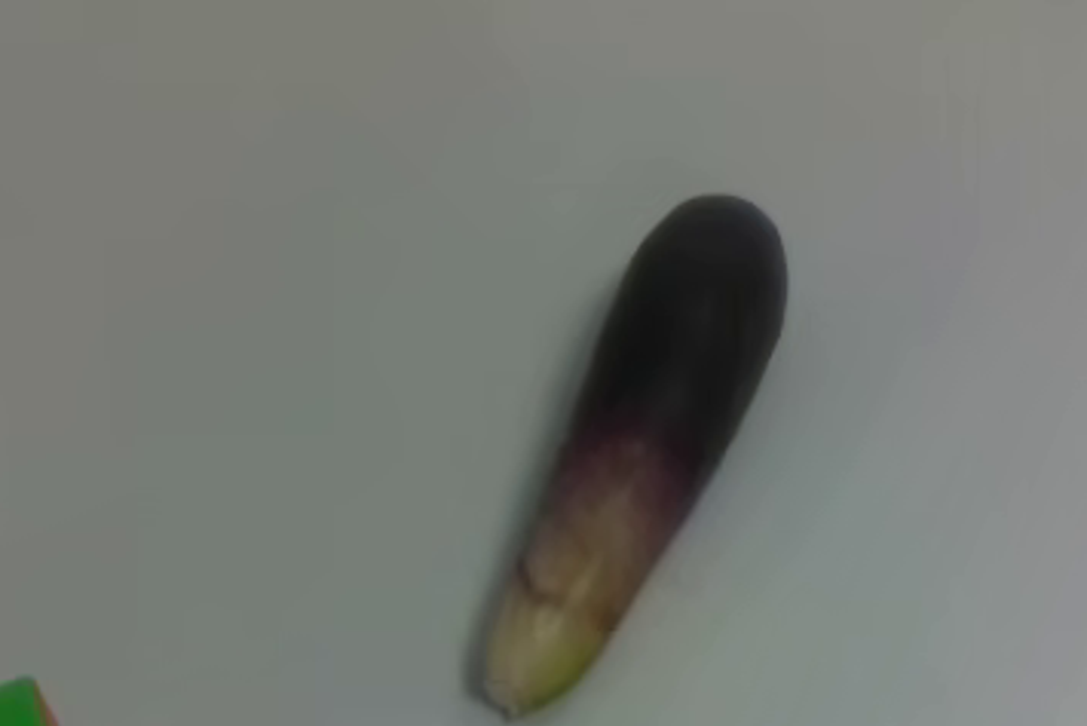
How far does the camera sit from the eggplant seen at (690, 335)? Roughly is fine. Roughly 45 cm.
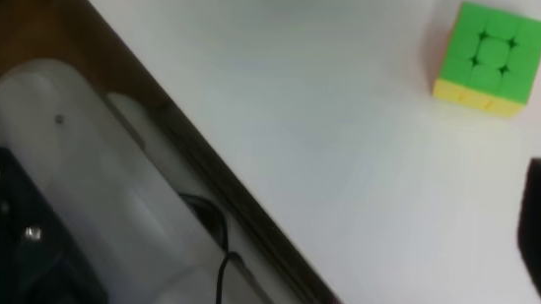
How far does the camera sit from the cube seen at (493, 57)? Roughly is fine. Roughly 36 cm.
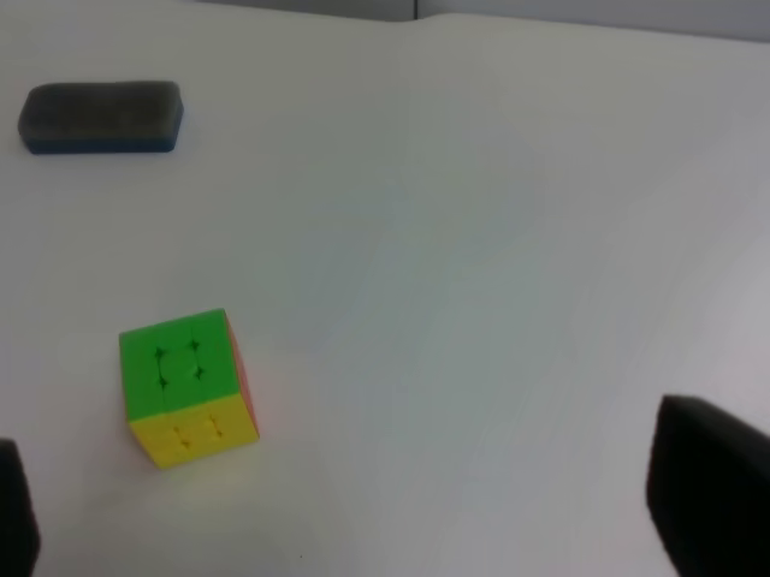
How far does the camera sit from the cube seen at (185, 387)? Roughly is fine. Roughly 35 cm.
